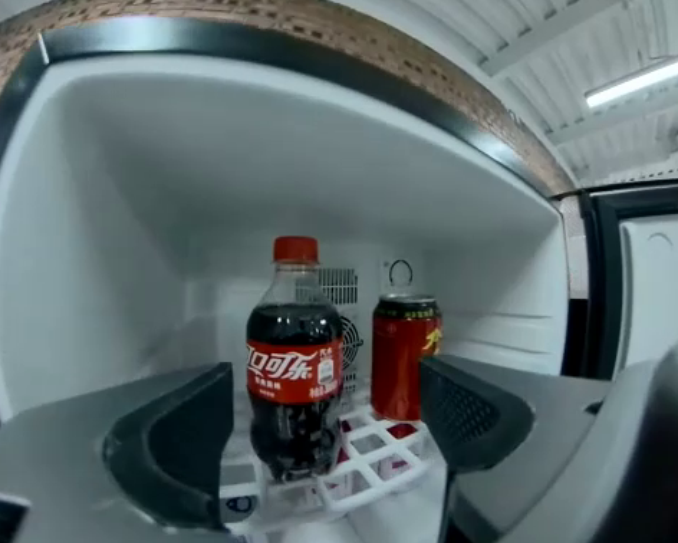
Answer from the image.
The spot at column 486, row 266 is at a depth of 25.7 cm.
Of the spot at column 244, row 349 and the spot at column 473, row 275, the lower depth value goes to the spot at column 244, row 349.
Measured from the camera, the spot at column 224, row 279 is 22.0 cm away.
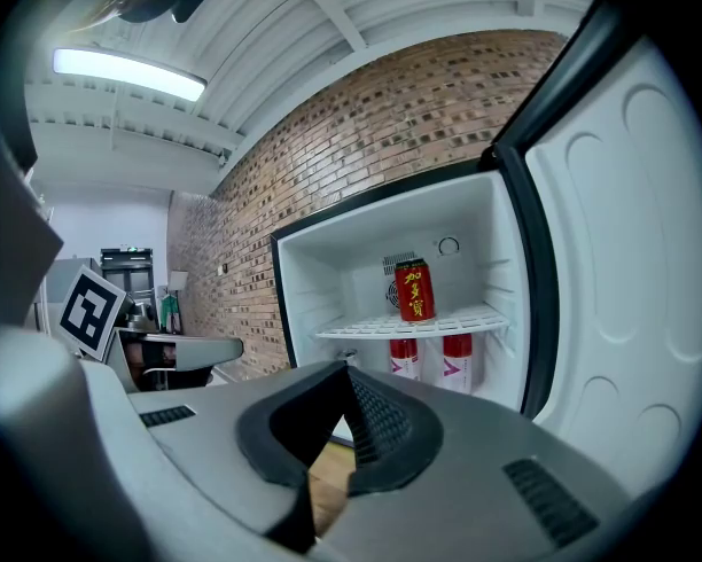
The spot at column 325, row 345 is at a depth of 37.6 cm.
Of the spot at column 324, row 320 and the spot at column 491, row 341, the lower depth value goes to the spot at column 491, row 341.
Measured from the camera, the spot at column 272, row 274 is 112.1 cm away.
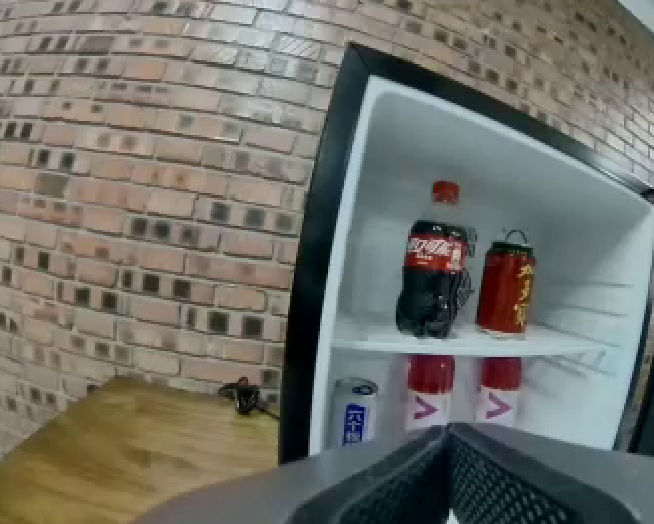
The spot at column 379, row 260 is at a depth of 41.8 cm.
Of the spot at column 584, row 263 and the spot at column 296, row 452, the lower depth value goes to the spot at column 296, row 452.
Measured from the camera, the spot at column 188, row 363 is 71.3 cm away.
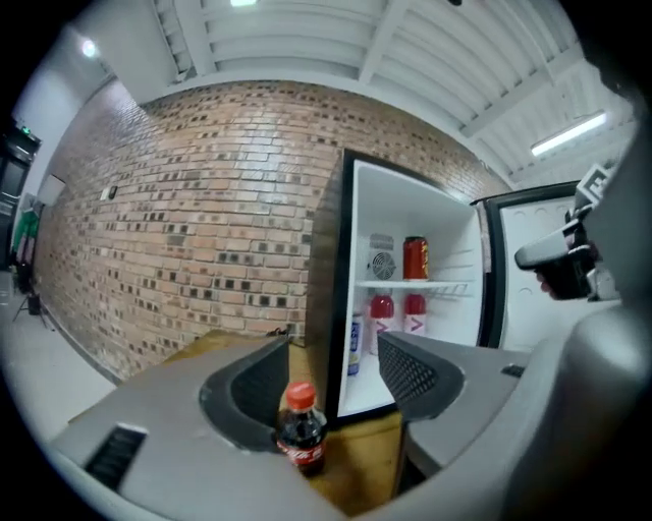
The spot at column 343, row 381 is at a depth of 19.3 cm.
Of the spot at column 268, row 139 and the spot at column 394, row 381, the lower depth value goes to the spot at column 394, row 381.
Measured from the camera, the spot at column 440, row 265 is 42.1 cm away.
